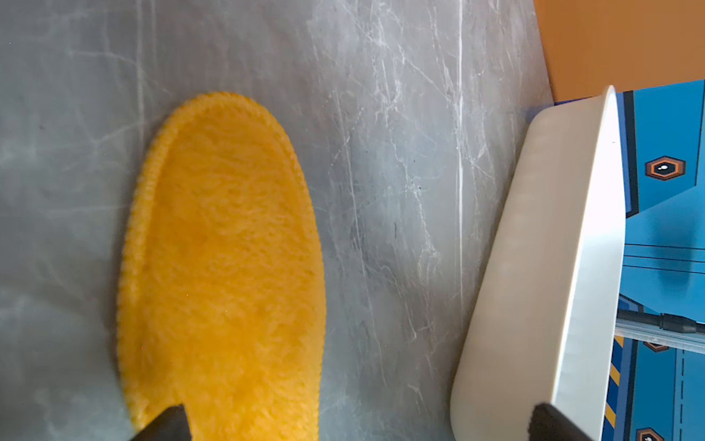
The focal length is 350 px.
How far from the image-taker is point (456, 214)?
26.2cm

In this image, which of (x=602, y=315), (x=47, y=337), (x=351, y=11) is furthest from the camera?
(x=602, y=315)

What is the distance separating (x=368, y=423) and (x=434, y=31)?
0.742 feet

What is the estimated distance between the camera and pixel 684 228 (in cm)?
54.5

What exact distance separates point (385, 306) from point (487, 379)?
0.099 metres

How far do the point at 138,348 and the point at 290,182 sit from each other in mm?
73

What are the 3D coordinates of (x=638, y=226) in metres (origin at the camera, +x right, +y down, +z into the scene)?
(0.483, 0.010, 0.586)

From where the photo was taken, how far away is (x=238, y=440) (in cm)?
13.1

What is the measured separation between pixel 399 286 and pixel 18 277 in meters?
0.166

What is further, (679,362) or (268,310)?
(679,362)

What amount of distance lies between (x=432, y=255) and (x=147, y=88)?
183 millimetres

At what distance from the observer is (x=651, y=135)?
1.502 ft

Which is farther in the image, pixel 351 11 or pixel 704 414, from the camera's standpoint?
pixel 704 414

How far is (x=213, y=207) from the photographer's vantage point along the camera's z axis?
0.122 metres

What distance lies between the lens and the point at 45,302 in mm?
95

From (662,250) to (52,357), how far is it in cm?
79.7

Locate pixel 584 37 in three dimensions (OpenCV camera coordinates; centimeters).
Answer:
(26.6, -19.6, 40.1)

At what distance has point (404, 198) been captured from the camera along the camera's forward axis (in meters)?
0.212

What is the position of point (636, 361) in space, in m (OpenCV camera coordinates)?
(0.619, 0.287, 0.751)

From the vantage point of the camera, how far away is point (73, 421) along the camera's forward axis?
0.100m

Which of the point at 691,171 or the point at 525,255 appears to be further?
the point at 691,171

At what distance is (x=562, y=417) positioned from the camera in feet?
0.282

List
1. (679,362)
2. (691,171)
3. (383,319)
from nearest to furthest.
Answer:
1. (383,319)
2. (691,171)
3. (679,362)
